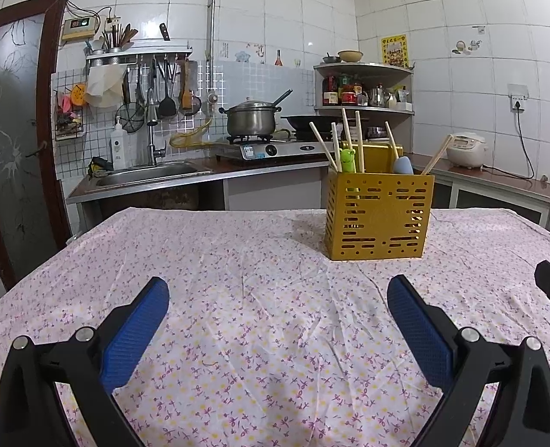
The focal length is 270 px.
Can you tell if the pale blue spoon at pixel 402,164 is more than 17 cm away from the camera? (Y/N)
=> Y.
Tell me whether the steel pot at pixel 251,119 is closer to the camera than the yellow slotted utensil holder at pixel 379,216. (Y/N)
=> N.
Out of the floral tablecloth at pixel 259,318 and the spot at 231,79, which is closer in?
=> floral tablecloth at pixel 259,318
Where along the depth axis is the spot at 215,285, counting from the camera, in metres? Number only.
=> 0.31
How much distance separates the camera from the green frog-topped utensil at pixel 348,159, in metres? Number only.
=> 0.32
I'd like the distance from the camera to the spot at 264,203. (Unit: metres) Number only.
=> 1.21
